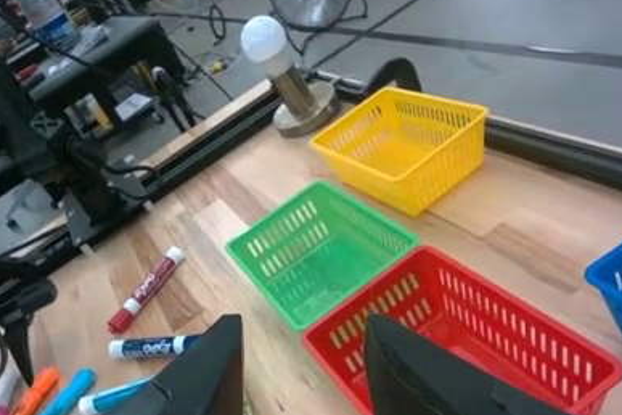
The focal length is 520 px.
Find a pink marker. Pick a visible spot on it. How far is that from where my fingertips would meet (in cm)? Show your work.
Where the fingertips would meet: pixel (304, 331), depth ≈ 10.9 cm
Pink marker: pixel (161, 272), depth ≈ 58.5 cm
Ahead = object depth - fingertip depth = 58.5 - 10.9 = 47.6 cm
Right of the fingertips ≈ -11.4 cm
Down from the fingertips ≈ 1.5 cm
Total distance = sqrt(ahead^2 + right^2 + down^2) = sqrt(47.6^2 + (-11.4)^2 + 1.5^2) = 49.0 cm
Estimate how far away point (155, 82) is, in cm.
157.9
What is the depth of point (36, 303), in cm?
52.8
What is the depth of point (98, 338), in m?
0.564
